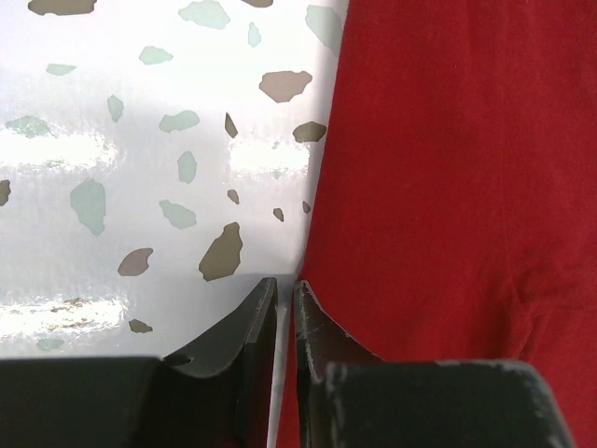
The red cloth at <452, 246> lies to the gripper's right.
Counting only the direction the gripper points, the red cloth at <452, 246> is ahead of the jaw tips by 23 mm.
